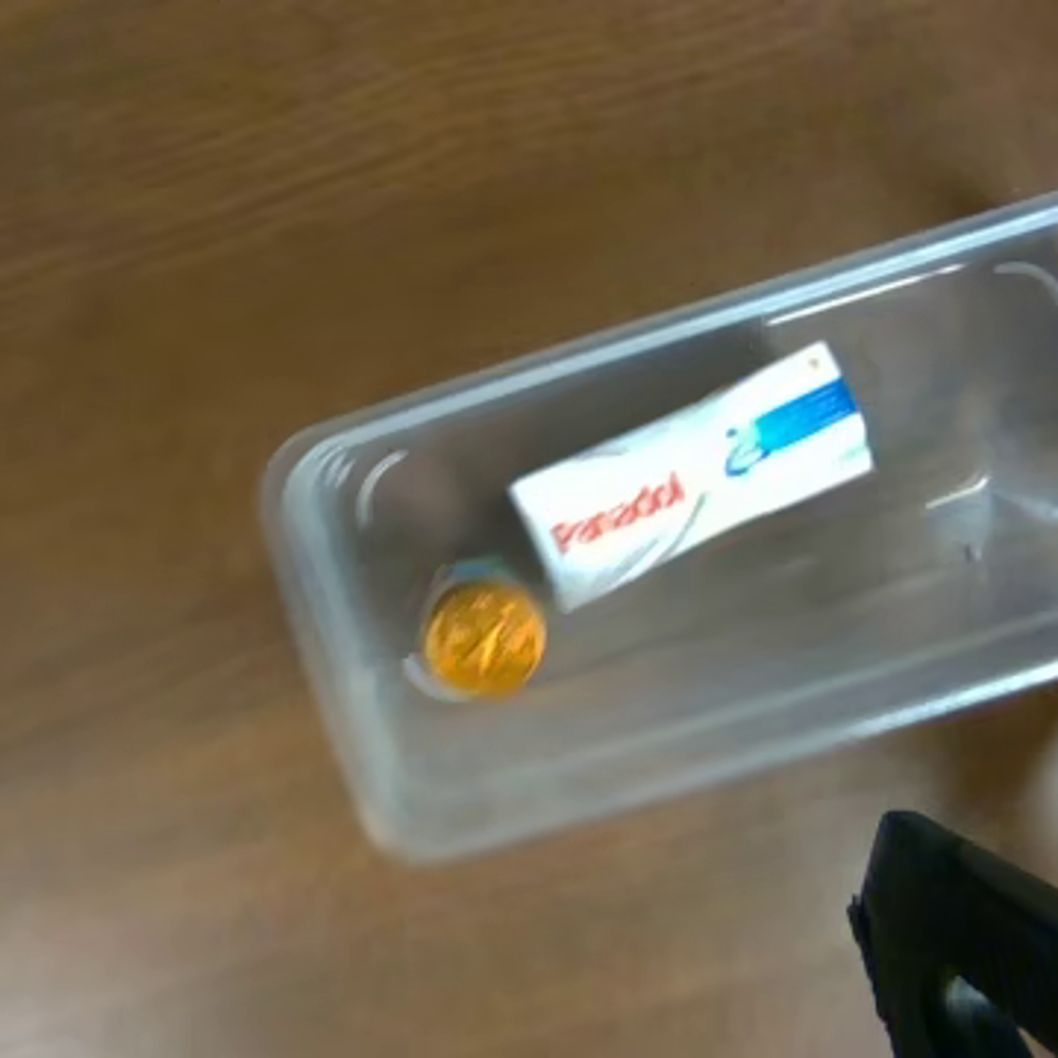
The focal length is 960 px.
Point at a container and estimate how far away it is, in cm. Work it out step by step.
Location: (321, 601)
Edge pixels: (786, 278), (923, 718)
Size in the image = √((923 - 786)² + (718 - 278)²) = 461 px
Physical size ≈ 18.1 cm
Depth = focal length × physical size / size in the image = 960 × 18.1 / 461 = 37.7 cm
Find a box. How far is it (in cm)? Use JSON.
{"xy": [689, 480], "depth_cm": 32.7}
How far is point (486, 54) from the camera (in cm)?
34.6
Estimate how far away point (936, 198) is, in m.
0.35
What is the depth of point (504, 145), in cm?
34.9
